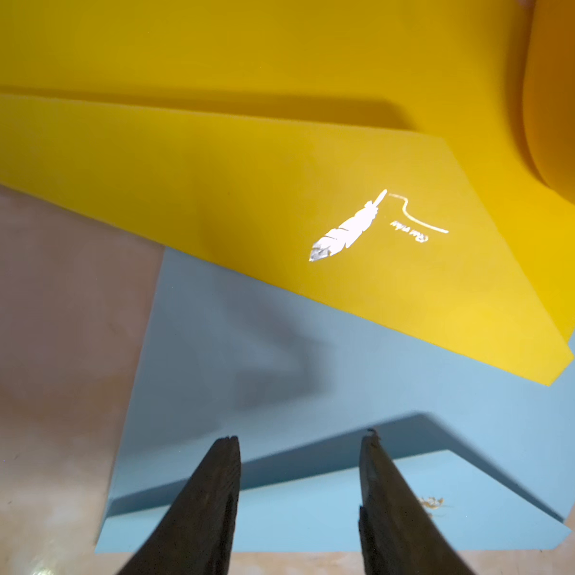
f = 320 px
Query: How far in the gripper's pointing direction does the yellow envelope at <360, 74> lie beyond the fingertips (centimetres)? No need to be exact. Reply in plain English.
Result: The along-axis distance from the fingertips to the yellow envelope at <360, 74> works out to 5 centimetres.
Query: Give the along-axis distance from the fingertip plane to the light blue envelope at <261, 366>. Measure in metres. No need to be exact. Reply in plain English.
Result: The along-axis distance from the fingertips to the light blue envelope at <261, 366> works out to 0.02 metres.
